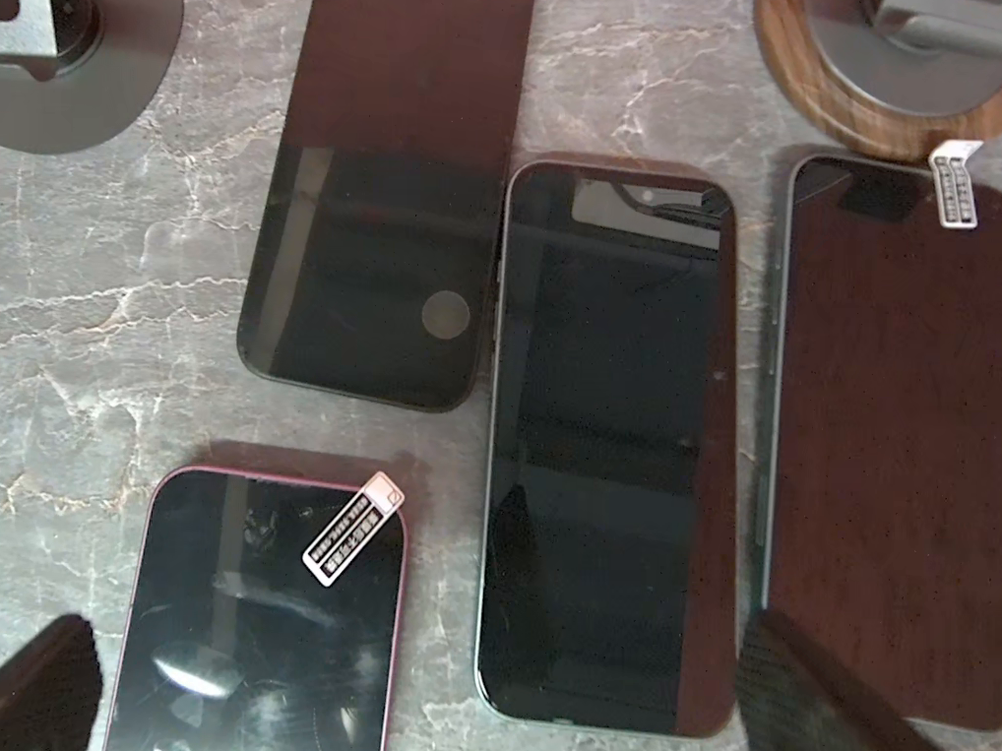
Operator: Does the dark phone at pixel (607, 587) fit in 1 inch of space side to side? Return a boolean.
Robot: False
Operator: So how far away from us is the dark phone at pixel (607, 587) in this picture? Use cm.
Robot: 18.1 centimetres
